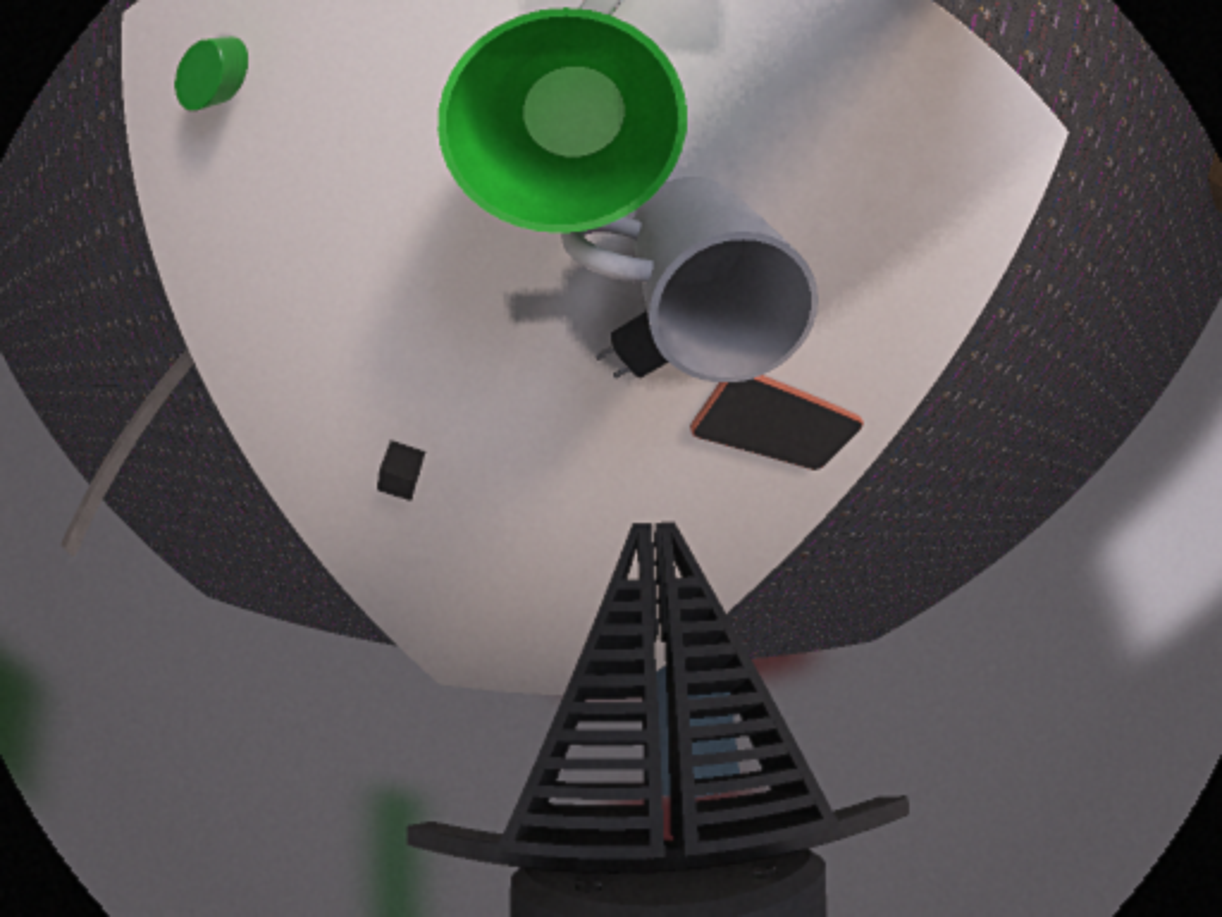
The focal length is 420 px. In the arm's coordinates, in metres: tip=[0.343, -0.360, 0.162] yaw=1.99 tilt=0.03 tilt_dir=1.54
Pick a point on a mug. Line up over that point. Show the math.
Mug: pixel (719, 287)
Going straight down, the gripper lands at: (624, 283)
Offset right in the image ≈ 0.054 m
Offset up in the image ≈ 0.006 m
Image right, in the arm's axes = (cos(yaw), sin(yaw)) = (cos(1.99), sin(1.99)) = (-0.407, 0.913)
Image up, in the arm's axes = (-sin(yaw), cos(yaw)) = (-0.913, -0.407)
Move = offset right × image right + offset up × image up = 0.054 × (-0.407, 0.913) + 0.006 × (-0.913, -0.407) = (-0.027, 0.047) m
Goal = tip + move = (0.343, -0.360) + (-0.027, 0.047) = (0.316, -0.313) m
Distance to move = √((-0.027)² + 0.047²) = 0.054 m
Lined up before the move (within 0.02 m)? 0.054 ≥ 0.02, so no
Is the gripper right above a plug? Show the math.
Plug: pixel (636, 347)
Going straight down, the gripper lands at: (624, 283)
Offset right in the image ≈ 0.005 m
Offset up in the image ≈ -0.030 m
Image right, in the arm's axes = (cos(yaw), sin(yaw)) = (cos(1.99), sin(1.99)) = (-0.407, 0.913)
Image up, in the arm's axes = (-sin(yaw), cos(yaw)) = (-0.913, -0.407)
Move = offset right × image right + offset up × image up = 0.005 × (-0.407, 0.913) + (-0.030) × (-0.913, -0.407) = (0.025, 0.017) m
Goal = tip + move = (0.343, -0.360) + (0.025, 0.017) = (0.368, -0.343) m
Distance to move = √(0.025² + 0.017²) = 0.030 m
Lined up (within 0.02 m)? 0.030 ≥ 0.02, so no
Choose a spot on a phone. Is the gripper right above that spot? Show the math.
Phone: pixel (776, 421)
Going straight down, the gripper lands at: (624, 283)
Offset right in the image ≈ 0.122 m
Offset up in the image ≈ -0.112 m
Image right, in the arm's axes = (cos(yaw), sin(yaw)) = (cos(1.99), sin(1.99)) = (-0.407, 0.913)
Image up, in the arm's axes = (-sin(yaw), cos(yaw)) = (-0.913, -0.407)
Move = offset right × image right + offset up × image up = 0.122 × (-0.407, 0.913) + (-0.112) × (-0.913, -0.407) = (0.053, 0.157) m
Goal = tip + move = (0.343, -0.360) + (0.053, 0.157) = (0.396, -0.203) m
Distance to move = √(0.053² + 0.157²) = 0.166 m
Lined up (within 0.02 m)? 0.166 ≥ 0.02, so no
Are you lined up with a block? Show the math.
Block: pixel (399, 471)
Going straight down, the gripper lands at: (624, 283)
Offset right in the image ≈ -0.188 m
Offset up in the image ≈ -0.132 m
Image right, in the arm's axes = (cos(yaw), sin(yaw)) = (cos(1.99), sin(1.99)) = (-0.407, 0.913)
Image up, in the arm's axes = (-sin(yaw), cos(yaw)) = (-0.913, -0.407)
Move = offset right × image right + offset up × image up = -0.188 × (-0.407, 0.913) + (-0.132) × (-0.913, -0.407) = (0.197, -0.118) m
Goal = tip + move = (0.343, -0.360) + (0.197, -0.118) = (0.540, -0.478) m
Distance to move = √(0.197² + (-0.118)²) = 0.230 m
Lined up (within 0.02 m)? 0.230 ≥ 0.02, so no
